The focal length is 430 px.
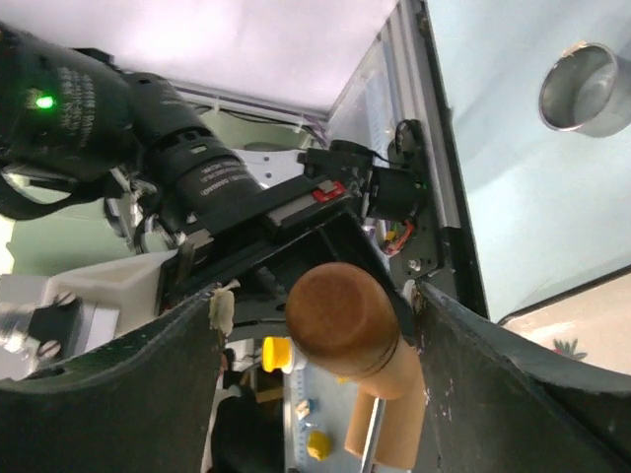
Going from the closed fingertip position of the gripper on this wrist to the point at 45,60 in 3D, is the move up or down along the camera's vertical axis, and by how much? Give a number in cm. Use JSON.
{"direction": "up", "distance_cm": 8.5}

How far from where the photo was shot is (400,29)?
610 millimetres

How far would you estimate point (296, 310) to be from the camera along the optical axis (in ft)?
0.373

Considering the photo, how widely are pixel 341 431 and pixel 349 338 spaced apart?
606mm

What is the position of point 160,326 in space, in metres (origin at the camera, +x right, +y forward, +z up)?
(-0.037, 0.100, -0.021)

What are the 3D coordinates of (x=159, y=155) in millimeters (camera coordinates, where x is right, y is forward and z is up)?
(-79, 215, 41)

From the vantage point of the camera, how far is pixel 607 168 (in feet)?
0.989

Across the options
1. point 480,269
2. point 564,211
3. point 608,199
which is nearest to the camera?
point 608,199

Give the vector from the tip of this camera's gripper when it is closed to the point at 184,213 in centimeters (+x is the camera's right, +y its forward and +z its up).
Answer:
(-6.5, 5.7, 2.9)

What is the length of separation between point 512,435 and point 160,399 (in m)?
0.065

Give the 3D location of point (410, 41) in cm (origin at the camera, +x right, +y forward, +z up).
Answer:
(13.1, 57.9, 26.7)

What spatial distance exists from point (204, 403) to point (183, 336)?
2.8 cm

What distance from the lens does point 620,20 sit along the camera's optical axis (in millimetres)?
305

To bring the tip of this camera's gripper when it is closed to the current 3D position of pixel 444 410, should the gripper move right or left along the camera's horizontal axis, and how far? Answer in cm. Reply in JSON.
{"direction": "right", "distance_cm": 3.1}

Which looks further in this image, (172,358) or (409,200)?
(409,200)

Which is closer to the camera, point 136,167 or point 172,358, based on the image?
point 172,358

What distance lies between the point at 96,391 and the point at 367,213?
1.461 ft

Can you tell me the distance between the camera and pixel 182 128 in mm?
220

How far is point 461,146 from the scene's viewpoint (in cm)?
45.8

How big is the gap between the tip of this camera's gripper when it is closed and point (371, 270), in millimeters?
82

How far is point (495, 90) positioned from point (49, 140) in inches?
15.53

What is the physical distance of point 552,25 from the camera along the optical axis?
0.361 m

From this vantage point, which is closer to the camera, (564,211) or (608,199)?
(608,199)

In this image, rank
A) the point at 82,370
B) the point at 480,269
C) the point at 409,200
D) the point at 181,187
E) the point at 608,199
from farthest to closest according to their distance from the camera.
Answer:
the point at 409,200 > the point at 480,269 > the point at 608,199 > the point at 181,187 > the point at 82,370

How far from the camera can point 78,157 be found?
183 mm

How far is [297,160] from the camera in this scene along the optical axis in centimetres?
45.9
